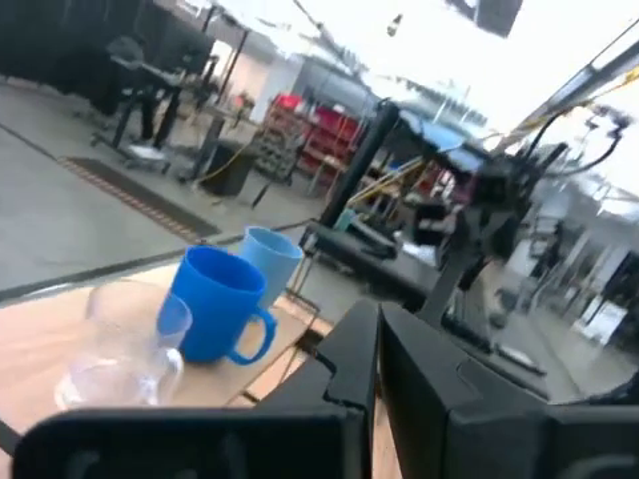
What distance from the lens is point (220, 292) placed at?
37.9 centimetres

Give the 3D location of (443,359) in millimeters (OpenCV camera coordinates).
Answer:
(21, 20, 71)

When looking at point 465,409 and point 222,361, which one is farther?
point 222,361

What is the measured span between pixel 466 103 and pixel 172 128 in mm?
2560

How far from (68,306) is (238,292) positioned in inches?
6.42

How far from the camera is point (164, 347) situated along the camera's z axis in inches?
12.48

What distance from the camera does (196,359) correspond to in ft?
1.35

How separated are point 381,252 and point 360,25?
3137mm

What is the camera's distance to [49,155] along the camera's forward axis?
2621 mm

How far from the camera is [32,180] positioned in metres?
2.31

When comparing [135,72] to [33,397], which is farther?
[135,72]

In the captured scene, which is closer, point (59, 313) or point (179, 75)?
point (59, 313)

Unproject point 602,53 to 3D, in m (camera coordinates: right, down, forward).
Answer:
(1.692, -1.110, 2.490)

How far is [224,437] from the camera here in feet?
0.12

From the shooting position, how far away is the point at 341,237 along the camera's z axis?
120.7 cm

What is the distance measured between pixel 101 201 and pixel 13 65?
6.668 feet

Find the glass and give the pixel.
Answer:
(127, 347)

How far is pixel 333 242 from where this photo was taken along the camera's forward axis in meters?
1.16
